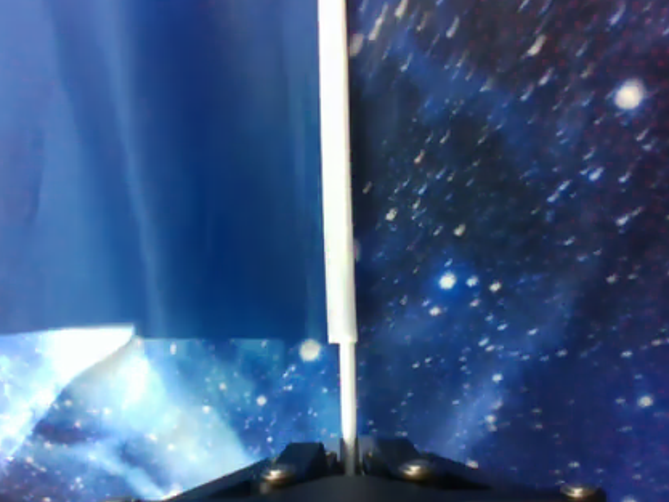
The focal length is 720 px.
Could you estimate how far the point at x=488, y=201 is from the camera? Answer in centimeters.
roughly 25.9 cm
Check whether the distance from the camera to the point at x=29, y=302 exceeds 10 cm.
yes
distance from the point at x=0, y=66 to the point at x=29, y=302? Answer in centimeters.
roughly 8.7 cm
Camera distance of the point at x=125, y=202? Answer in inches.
roughly 10.6 in
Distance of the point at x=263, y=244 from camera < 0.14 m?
no
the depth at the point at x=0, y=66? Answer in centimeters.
roughly 27.2 cm
